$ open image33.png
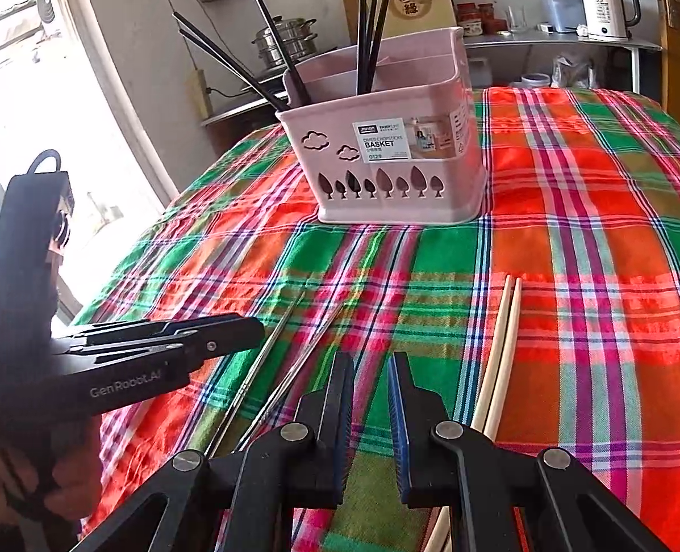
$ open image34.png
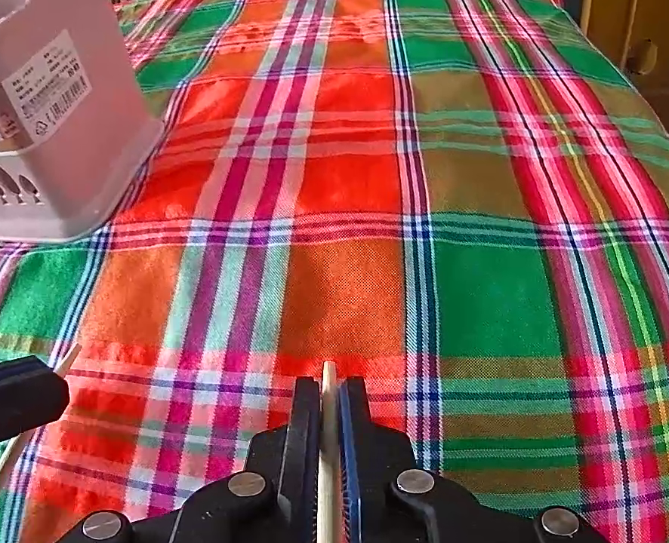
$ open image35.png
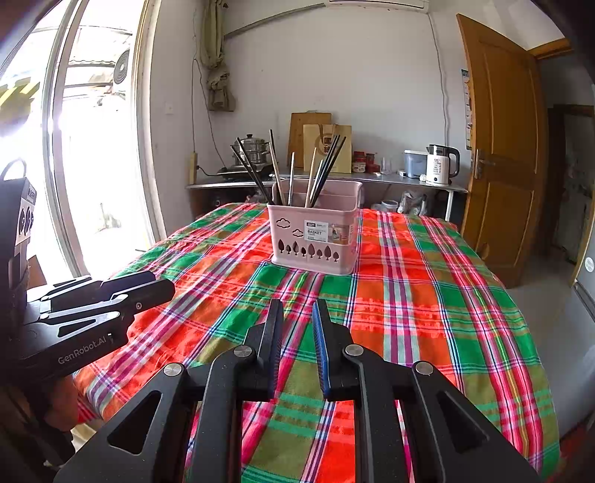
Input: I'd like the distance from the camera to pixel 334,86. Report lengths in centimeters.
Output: Approx. 137.1cm
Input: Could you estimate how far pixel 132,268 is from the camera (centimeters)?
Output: Approx. 39.5cm
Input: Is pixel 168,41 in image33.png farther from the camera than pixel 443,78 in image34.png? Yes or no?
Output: Yes
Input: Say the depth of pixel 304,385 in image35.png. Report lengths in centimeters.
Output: Approx. 19.4cm
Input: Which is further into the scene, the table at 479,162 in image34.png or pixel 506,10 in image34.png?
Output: Pixel 506,10 in image34.png
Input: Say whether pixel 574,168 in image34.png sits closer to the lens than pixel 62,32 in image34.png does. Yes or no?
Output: No
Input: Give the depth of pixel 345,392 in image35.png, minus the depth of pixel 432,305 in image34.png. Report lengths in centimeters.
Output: -8.9cm
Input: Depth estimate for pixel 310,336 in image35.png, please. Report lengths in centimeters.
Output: Approx. 25.5cm
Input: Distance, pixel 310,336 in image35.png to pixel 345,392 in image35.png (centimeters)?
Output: Approx. 20.0cm
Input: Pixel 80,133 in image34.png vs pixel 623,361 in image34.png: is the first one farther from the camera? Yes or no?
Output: Yes
